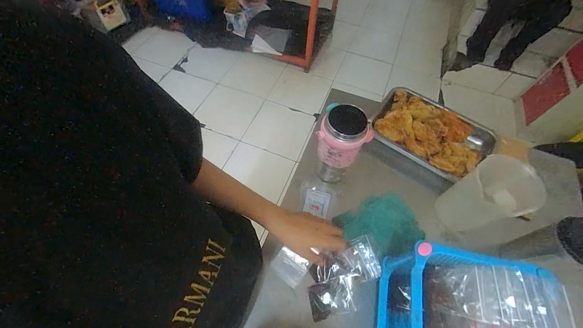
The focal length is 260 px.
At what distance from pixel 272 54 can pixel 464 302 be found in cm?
211.7

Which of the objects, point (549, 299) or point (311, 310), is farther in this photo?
point (311, 310)

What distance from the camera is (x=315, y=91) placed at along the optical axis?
6.581 feet

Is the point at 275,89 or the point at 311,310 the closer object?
the point at 311,310

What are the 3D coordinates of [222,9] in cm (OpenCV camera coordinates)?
(-54.3, -122.1, 201.4)

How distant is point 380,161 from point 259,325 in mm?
514

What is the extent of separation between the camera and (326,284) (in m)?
0.524

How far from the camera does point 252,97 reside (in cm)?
205.1

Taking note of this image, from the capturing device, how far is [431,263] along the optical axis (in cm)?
40.5

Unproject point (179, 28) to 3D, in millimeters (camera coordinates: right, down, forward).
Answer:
(-940, -1146, 2154)

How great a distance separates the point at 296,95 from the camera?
2019 mm

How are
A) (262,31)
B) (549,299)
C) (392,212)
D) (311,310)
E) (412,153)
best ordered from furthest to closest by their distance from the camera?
(262,31) → (412,153) → (392,212) → (311,310) → (549,299)

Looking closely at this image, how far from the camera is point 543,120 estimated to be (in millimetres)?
1908

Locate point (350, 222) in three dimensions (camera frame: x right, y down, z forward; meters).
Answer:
(0.135, 0.136, 0.590)

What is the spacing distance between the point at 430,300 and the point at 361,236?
0.651 feet

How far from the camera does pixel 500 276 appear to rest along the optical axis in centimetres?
37.4

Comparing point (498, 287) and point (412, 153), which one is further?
point (412, 153)

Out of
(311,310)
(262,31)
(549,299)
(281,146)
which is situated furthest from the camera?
(262,31)

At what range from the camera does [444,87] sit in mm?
2442

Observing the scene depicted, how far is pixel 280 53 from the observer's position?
2081 mm

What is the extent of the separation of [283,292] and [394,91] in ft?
2.103

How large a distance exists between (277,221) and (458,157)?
0.502 meters

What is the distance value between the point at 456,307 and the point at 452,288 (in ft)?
0.082
